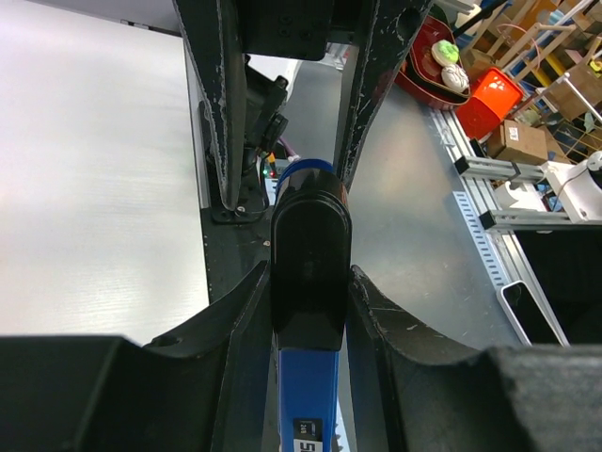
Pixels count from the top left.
Of the spot at <308, 414> and the spot at <574, 331>, the one in front from the camera's view is the spot at <308, 414>.
The distance between the camera and the spot at <533, 271> comes out to 694 mm.
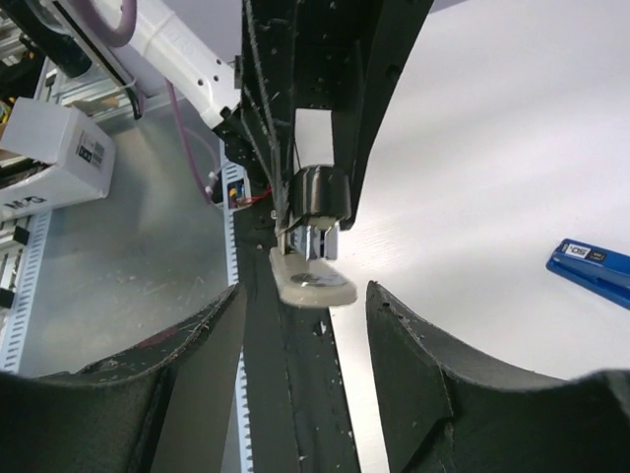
Of the spot at <305, 446> and the spot at <269, 191>, the one in front from the camera's view is the spot at <305, 446>.
The distance between the camera and the spot at <501, 204> comes out to 485 mm.
